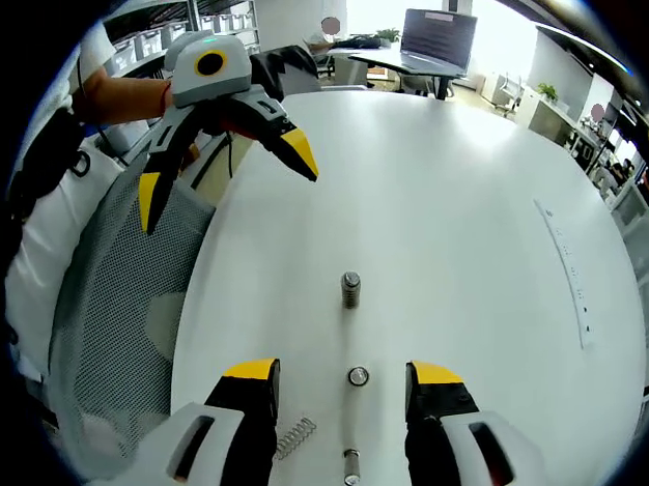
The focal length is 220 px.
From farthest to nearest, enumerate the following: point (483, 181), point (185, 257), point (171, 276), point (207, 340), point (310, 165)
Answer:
point (483, 181)
point (185, 257)
point (171, 276)
point (207, 340)
point (310, 165)

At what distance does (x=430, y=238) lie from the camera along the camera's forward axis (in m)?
0.248

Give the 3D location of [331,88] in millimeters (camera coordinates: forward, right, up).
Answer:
(1140, 27, 979)

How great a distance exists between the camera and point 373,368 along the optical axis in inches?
6.96

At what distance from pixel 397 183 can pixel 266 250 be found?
20.5cm

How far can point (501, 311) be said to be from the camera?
0.185 m

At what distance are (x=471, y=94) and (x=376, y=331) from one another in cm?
471.4

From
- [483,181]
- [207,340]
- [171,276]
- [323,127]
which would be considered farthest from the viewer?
[323,127]

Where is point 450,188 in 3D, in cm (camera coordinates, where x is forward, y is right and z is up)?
(29.4, 19.3, 8.9)

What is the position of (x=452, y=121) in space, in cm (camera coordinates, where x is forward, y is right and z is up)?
(43.0, 31.8, 31.9)

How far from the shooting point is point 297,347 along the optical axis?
19.5 cm

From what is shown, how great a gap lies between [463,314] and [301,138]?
0.237 meters

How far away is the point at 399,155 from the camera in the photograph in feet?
1.124

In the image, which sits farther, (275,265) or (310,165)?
(275,265)

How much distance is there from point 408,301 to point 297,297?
0.384ft

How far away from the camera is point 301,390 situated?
17.1 centimetres

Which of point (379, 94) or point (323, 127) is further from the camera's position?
point (379, 94)

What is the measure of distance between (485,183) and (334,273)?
0.309 m

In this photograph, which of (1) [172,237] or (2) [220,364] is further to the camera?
(1) [172,237]

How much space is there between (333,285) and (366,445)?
0.169 metres

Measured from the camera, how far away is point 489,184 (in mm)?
297

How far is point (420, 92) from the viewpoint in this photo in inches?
69.32

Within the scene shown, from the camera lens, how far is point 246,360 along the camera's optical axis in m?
0.190
